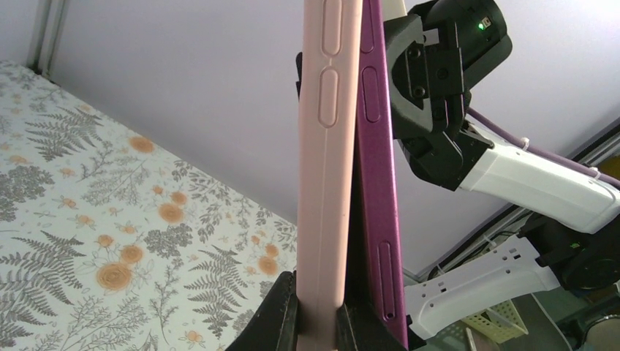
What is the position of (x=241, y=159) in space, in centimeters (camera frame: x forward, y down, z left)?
(71.7, -3.4, 15.8)

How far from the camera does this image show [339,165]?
2.46 inches

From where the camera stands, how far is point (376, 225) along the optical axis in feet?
0.243

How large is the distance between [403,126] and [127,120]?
0.674m

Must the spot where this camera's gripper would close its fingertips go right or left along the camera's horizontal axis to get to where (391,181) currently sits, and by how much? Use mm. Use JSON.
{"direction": "right", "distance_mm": 17}

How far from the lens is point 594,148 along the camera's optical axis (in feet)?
2.080

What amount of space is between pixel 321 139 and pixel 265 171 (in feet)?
2.217

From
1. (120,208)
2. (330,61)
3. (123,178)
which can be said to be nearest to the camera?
(330,61)

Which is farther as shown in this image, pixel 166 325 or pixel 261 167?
pixel 261 167

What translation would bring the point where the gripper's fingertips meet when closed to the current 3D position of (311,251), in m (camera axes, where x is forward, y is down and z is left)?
(-0.029, -0.018, 0.002)

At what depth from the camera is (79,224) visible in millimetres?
436

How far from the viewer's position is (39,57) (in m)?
0.615

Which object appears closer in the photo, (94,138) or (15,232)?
(15,232)

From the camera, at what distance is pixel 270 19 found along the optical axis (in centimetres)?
57.3

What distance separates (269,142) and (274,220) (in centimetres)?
17.2

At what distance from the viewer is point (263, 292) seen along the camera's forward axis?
1.770ft

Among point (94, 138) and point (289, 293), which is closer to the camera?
point (289, 293)

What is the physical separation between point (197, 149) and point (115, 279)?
1.139 feet

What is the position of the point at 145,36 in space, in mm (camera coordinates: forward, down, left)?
(598, -264, 316)

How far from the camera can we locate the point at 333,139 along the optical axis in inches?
2.44

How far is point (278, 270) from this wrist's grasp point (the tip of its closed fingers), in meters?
0.523

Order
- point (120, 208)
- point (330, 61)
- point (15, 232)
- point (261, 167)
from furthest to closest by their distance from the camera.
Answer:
point (261, 167), point (120, 208), point (15, 232), point (330, 61)

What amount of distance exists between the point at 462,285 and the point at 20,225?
0.583 m

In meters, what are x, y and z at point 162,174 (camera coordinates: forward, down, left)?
(0.596, 0.000, 0.281)

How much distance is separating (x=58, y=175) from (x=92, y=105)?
0.247m

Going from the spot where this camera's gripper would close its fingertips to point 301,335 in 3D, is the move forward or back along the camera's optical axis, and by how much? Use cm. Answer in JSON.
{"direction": "back", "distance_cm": 2.5}

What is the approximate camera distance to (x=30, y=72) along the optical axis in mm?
582
